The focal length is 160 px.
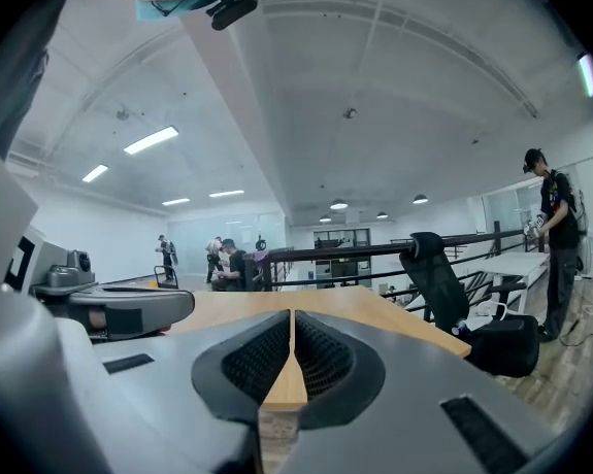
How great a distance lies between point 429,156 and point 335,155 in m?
2.72

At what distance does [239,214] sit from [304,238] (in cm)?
290.0

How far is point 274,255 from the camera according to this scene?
3.676 feet

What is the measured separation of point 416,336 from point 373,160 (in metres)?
4.56

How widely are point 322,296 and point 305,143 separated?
345.7cm

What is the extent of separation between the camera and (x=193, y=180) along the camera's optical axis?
4429mm

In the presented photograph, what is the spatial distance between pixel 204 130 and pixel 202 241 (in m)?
4.16

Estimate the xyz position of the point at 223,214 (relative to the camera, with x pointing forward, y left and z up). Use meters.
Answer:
(5.633, 2.821, 0.857)

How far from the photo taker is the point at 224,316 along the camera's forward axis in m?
0.62

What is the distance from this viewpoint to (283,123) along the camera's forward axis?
2596mm

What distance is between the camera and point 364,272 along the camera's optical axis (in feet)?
22.62

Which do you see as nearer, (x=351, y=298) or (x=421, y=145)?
(x=351, y=298)

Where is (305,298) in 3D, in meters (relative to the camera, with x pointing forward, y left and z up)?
(0.846, -0.053, -0.348)

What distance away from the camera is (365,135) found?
2.90 m

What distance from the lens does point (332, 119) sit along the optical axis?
2511 millimetres

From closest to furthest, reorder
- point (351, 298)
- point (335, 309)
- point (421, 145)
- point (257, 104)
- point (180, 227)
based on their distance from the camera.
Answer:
point (335, 309)
point (351, 298)
point (257, 104)
point (421, 145)
point (180, 227)

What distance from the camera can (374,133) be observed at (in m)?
2.81

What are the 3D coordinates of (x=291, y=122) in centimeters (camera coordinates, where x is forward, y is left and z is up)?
(258.7, 9.6, 220.9)

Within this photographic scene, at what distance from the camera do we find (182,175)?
157.65 inches

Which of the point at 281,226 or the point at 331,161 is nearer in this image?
the point at 331,161

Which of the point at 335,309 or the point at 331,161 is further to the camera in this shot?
the point at 331,161

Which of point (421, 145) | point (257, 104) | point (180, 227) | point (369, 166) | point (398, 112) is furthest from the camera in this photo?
point (180, 227)

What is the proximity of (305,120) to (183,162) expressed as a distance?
11.085 ft
